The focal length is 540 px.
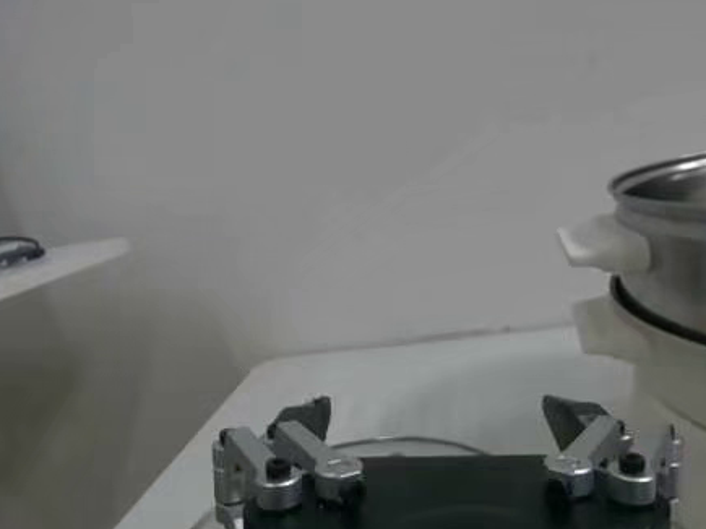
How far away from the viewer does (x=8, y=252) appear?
610mm

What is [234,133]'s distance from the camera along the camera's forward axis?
2.336 ft

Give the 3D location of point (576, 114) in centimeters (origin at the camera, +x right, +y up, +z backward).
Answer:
(26.6, 17.8, -61.7)

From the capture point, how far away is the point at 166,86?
71.5cm

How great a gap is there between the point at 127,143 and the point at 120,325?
0.264 meters

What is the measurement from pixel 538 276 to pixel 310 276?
0.992 feet

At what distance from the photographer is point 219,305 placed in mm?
779

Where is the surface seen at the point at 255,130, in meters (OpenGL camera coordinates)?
(-0.122, 0.170, -0.705)

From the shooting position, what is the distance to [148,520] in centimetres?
46.5

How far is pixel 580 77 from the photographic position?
607 millimetres

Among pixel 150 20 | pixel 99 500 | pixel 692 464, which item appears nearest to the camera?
pixel 692 464

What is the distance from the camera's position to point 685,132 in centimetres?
59.5

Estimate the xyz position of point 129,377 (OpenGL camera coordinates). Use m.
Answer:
(-0.338, -0.172, -0.842)

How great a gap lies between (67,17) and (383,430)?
645 millimetres

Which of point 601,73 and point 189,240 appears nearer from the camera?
point 601,73

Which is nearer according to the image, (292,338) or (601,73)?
(601,73)

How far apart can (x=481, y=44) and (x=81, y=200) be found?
572 mm

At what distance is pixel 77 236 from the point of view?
0.796 meters

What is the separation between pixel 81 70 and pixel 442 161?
48.0cm

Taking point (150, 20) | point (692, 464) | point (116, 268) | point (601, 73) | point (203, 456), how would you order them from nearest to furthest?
point (692, 464)
point (203, 456)
point (601, 73)
point (150, 20)
point (116, 268)

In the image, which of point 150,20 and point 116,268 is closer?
point 150,20

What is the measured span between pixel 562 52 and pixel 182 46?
0.462 meters

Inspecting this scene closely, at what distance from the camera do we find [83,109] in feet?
2.451
